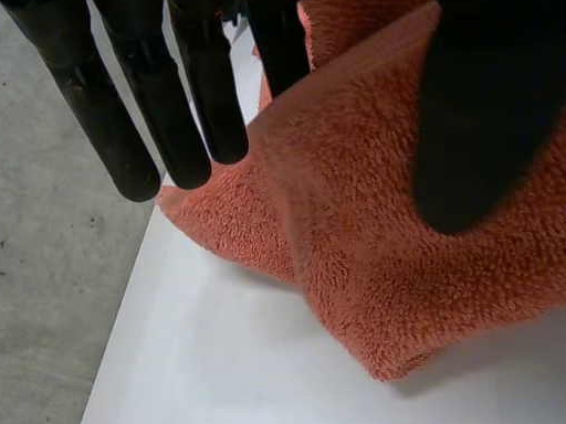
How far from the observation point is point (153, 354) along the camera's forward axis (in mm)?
376

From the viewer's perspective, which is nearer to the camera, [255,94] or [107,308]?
[255,94]

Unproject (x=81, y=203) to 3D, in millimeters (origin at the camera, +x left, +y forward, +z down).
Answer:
(293, 618, -12)

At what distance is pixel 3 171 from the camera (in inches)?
22.53

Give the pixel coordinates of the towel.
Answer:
(412, 248)

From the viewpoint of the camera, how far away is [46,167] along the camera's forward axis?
608 mm

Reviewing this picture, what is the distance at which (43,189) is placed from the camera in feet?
1.949

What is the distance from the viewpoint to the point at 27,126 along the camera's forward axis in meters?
0.612

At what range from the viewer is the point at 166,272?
0.452 meters

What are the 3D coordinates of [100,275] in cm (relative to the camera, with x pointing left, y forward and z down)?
(25.7, 59.8, 8.9)

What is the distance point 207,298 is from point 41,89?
0.511 m

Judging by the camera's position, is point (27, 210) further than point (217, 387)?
Yes

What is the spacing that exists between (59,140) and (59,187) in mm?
75

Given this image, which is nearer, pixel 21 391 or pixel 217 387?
pixel 217 387

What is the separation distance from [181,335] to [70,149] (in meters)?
0.428

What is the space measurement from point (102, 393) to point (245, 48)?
456mm

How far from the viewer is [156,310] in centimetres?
42.2

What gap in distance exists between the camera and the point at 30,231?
1.855 ft
